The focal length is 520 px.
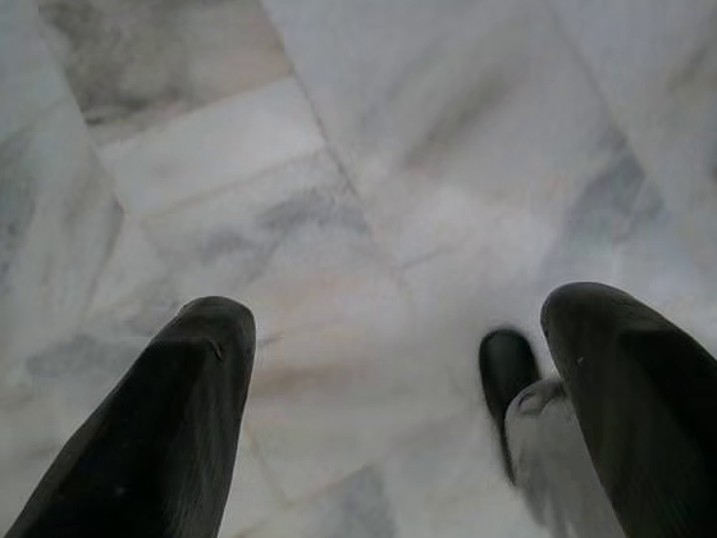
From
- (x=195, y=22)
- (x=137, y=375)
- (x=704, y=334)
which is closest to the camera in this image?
(x=137, y=375)

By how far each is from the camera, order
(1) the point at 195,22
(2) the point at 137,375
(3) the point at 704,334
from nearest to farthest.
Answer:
(2) the point at 137,375 → (3) the point at 704,334 → (1) the point at 195,22

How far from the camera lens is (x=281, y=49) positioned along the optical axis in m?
0.70

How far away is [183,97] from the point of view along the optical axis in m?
0.73

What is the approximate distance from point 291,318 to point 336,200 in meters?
0.16

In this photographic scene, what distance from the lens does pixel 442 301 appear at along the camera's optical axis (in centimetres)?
64.6

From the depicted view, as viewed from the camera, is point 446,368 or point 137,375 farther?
point 446,368

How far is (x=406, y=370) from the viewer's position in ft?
2.14

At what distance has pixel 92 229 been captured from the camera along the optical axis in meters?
0.74

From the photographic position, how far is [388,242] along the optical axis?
66.2cm

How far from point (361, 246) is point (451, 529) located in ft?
1.21

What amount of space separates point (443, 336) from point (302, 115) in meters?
0.34

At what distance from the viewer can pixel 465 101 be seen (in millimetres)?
654

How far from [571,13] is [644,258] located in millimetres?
313

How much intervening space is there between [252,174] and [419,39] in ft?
0.91

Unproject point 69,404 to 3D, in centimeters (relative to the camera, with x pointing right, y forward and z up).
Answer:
(-40.7, 73.9, -19.1)

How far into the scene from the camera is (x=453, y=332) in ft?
2.11

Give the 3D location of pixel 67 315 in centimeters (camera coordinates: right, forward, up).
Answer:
(-41.3, 74.7, -6.7)

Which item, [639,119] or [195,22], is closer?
[639,119]

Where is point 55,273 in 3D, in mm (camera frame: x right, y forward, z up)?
(-434, 755, -7)

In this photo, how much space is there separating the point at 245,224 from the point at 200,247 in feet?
0.23

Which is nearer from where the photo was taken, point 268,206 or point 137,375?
point 137,375

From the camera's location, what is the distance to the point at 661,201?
0.61 meters
